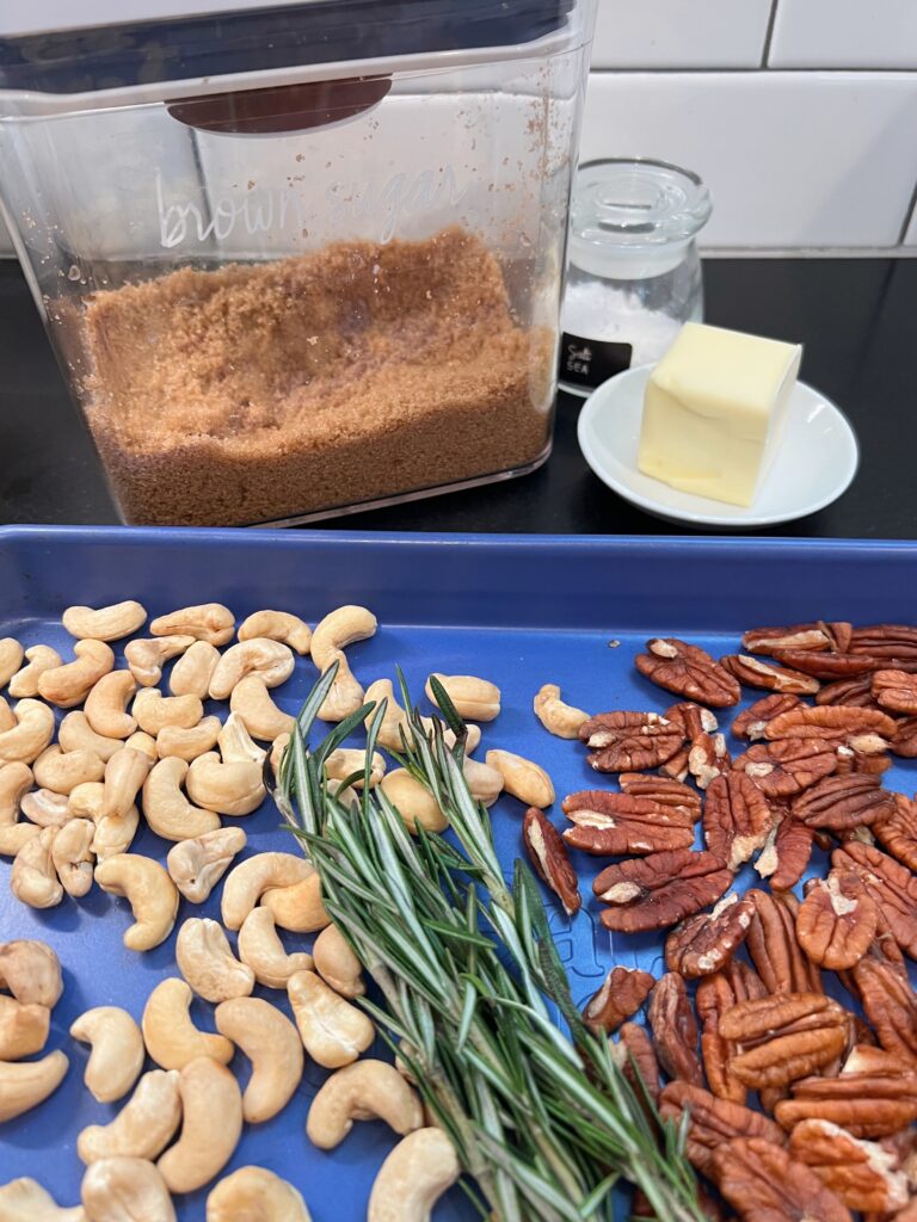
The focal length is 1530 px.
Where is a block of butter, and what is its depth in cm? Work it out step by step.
Location: (717, 412)
Edge pixels: (682, 491), (750, 335)
Apparent span = √((750 − 682)² + (491 − 335)²) = 170 px
Physical span ≈ 5.1 cm
Depth = focal length × physical span ÷ apparent span = 1530 × 5.1 ÷ 170 = 45.9 cm
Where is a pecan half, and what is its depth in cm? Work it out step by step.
Location: (659, 889)
Edge pixels: (605, 902), (731, 871)
Apparent span = √((731 − 605)² + (902 − 871)²) = 130 px
Physical span ≈ 3.3 cm
Depth = focal length × physical span ÷ apparent span = 1530 × 3.3 ÷ 130 = 38.8 cm
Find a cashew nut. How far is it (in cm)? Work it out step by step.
Location: (203, 1125)
Edge pixels: (188, 1191), (217, 1061)
Apparent span = √((217 − 188)² + (1191 − 1061)²) = 133 px
Physical span ≈ 3.1 cm
Depth = focal length × physical span ÷ apparent span = 1530 × 3.1 ÷ 133 = 35.7 cm
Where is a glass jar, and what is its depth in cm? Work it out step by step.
Location: (628, 267)
Edge pixels: (584, 395), (656, 162)
Apparent span = √((656 − 584)² + (395 − 162)²) = 244 px
Physical span ≈ 8.1 cm
Depth = focal length × physical span ÷ apparent span = 1530 × 8.1 ÷ 244 = 50.8 cm
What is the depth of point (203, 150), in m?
0.412
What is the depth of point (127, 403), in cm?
43.6
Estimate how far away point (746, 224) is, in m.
0.573
